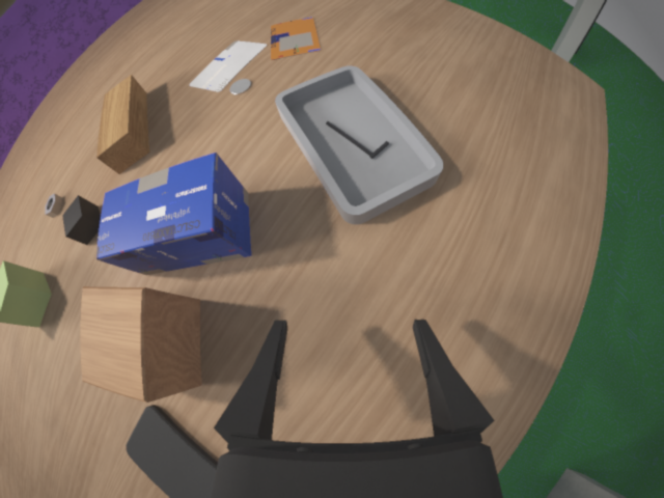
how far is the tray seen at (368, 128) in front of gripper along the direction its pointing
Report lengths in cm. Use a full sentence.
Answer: Only counting the approach direction, the tray seen at (368, 128) is forward of the fingertip plane by 13.2cm.
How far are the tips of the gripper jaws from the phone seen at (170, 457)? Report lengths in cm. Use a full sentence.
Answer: From the fingertips, the distance to the phone seen at (170, 457) comes to 18.0cm.
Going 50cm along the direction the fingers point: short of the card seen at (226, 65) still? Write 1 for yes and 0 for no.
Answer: 0
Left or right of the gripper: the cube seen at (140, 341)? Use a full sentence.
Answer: To center on the cube seen at (140, 341), the arm must translate left.
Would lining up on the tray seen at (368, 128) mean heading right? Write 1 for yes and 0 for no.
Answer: 1
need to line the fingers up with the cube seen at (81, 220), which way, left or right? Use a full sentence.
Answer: To grasp the cube seen at (81, 220), the jaws have to slide left.
